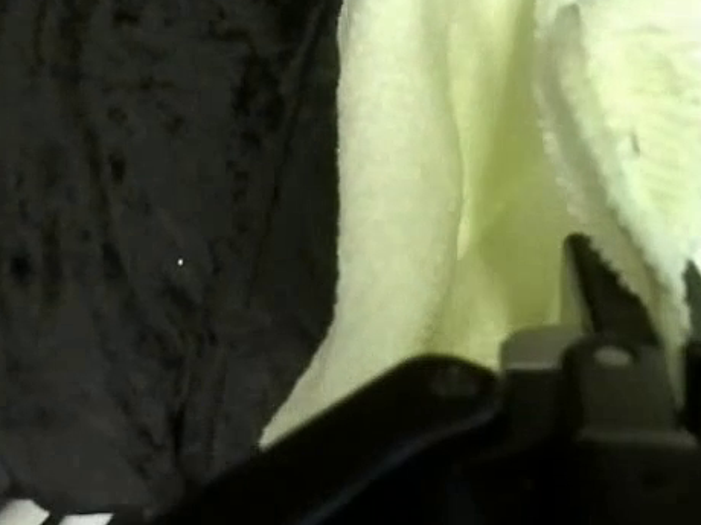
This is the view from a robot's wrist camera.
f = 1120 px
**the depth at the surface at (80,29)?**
0.357 meters

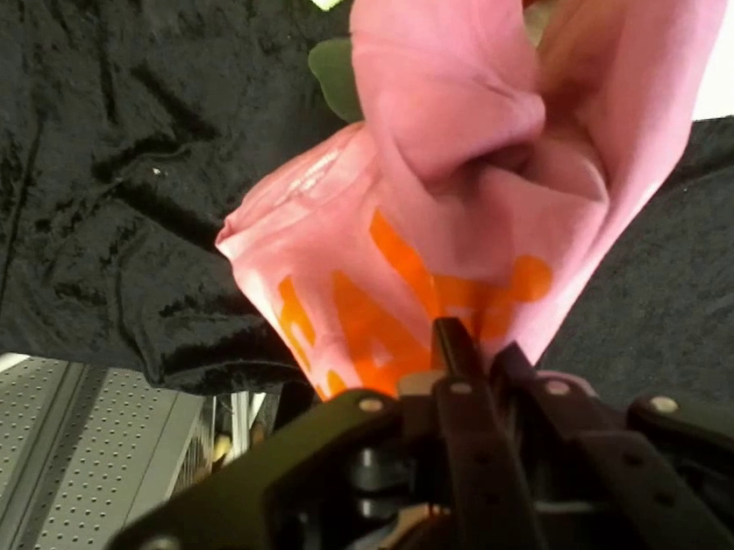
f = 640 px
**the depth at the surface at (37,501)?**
1.112 meters

